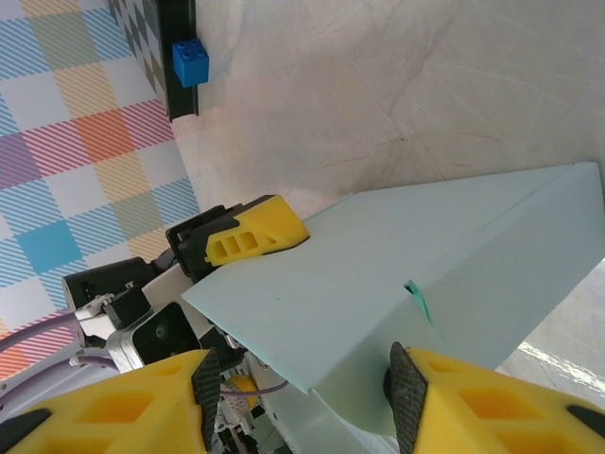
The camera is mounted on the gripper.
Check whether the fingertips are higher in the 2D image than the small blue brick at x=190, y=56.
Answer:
no
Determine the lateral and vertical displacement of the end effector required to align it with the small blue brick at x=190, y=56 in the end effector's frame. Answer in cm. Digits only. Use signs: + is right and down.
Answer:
(-12.6, -6.3)
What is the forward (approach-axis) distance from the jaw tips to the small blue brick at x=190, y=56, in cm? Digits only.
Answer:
39.6
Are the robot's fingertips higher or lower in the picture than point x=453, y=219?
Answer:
lower
